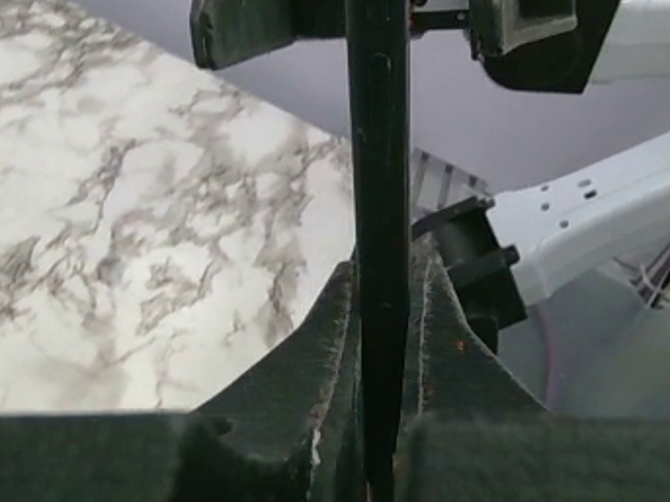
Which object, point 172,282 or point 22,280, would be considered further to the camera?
point 172,282

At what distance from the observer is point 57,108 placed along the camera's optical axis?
25.49 inches

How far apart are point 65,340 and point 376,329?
16.63 inches

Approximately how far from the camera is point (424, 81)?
30.43 inches

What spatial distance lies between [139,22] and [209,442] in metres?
0.82

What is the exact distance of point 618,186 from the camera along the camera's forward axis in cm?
46.5

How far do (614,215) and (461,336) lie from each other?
39.0 cm

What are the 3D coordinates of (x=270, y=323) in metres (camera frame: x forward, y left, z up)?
(0.574, 0.045, -0.052)

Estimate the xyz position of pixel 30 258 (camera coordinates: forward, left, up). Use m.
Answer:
(0.531, 0.198, -0.004)

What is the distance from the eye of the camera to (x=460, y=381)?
8.8cm

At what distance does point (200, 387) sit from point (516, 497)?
496 millimetres

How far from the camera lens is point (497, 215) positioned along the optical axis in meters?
0.49

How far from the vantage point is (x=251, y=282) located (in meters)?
0.60

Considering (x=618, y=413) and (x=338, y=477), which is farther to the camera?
(x=618, y=413)

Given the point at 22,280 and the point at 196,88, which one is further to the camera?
the point at 196,88

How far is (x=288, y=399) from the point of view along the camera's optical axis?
0.09 meters

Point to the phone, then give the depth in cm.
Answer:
[377, 57], 9.5 cm

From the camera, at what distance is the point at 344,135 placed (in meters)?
0.81
